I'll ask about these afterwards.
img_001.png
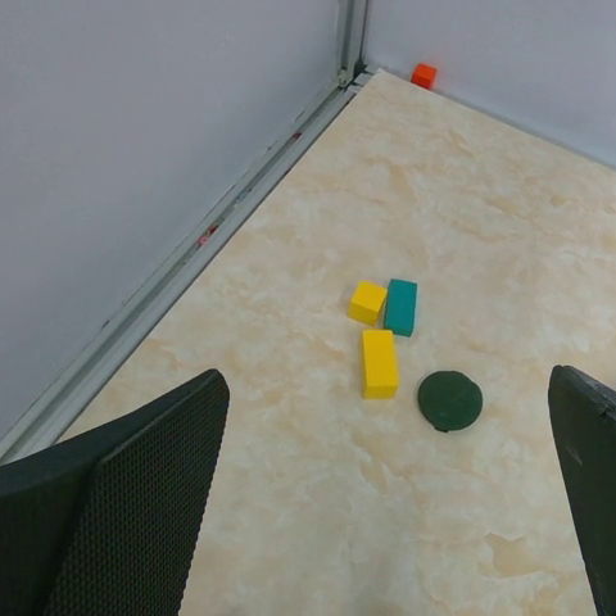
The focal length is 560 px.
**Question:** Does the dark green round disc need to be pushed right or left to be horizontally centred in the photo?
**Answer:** Left

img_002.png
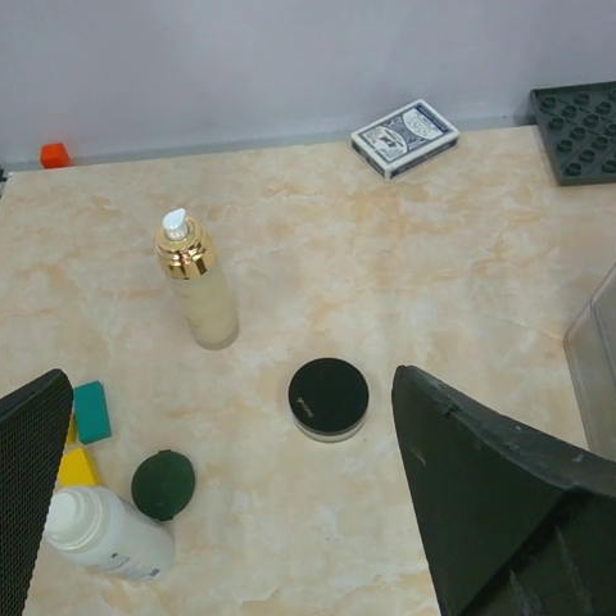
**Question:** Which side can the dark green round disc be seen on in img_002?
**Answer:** Left

